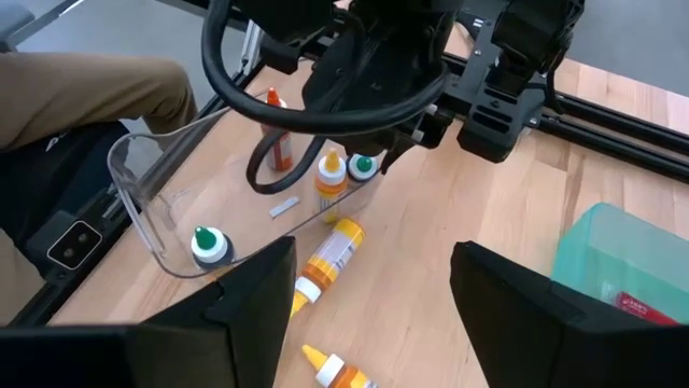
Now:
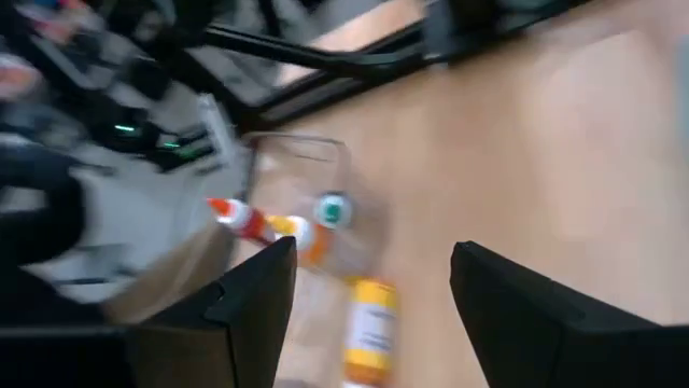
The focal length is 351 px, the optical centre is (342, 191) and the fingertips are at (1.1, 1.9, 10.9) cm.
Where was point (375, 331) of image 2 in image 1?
[337, 254]
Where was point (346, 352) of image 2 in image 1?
[309, 257]
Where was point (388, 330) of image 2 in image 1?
[345, 256]
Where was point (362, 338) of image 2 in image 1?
[326, 254]
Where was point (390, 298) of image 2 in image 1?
[358, 238]
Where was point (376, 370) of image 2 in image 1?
[326, 278]
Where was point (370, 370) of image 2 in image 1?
[323, 276]
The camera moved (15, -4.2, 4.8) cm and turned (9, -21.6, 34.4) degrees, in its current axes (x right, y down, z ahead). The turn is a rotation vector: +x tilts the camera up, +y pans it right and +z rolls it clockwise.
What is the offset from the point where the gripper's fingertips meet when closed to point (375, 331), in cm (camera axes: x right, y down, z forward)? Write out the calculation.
Match in image 1: (337, 254)
Lens distortion: small
Corrected for the turn = (337, 254) rotated by (-9, 21.6, -34.4) degrees = (531, 267)
Disparity in x = 531 - 375 = 156 px
Pixels from centre = 531 - 342 = 189 px
Depth = (focal length × move right - pixels from centre × move ahead) / disparity = (351 × 15 - 189 × 4.8) / 156 = (5265 - 907.2) / 156 = 4357.8 / 156 = 27.9 cm
Right of the camera = (x - centre x) × depth / focal length = (375 - 342) × 27.9 / 351 = 2.6 cm
Down from the camera = (y - centre y) × depth / focal length = (331 - 191) × 27.9 / 351 = 11.1 cm
Offset = (right, down, depth) - fingertips = (2.6, 11.1, 27.9) - (1.1, 1.9, 10.9) = (1.5, 9.2, 17.0) cm
Would closing now pinch that exact spot? no
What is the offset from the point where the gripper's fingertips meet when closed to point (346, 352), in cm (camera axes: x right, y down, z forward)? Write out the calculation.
Match in image 1: (309, 257)
Lens distortion: small
Corrected for the turn = (309, 257) rotated by (-9, 21.6, -34.4) degrees = (504, 286)
Disparity in x = 504 - 346 = 158 px
Pixels from centre = 504 - 342 = 162 px
Depth = (focal length × move right - pixels from centre × move ahead) / disparity = (351 × 15 - 162 × 4.8) / 158 = (5265 - 777.6) / 158 = 4487.4 / 158 = 28.4 cm
Right of the camera = (x - centre x) × depth / focal length = (346 - 342) × 28.4 / 351 = 0.3 cm
Down from the camera = (y - centre y) × depth / focal length = (352 - 191) × 28.4 / 351 = 13.0 cm
Offset = (right, down, depth) - fingertips = (0.3, 13.0, 28.4) - (1.1, 1.9, 10.9) = (-0.8, 11.1, 17.5) cm
Would closing now pinch that exact spot? no
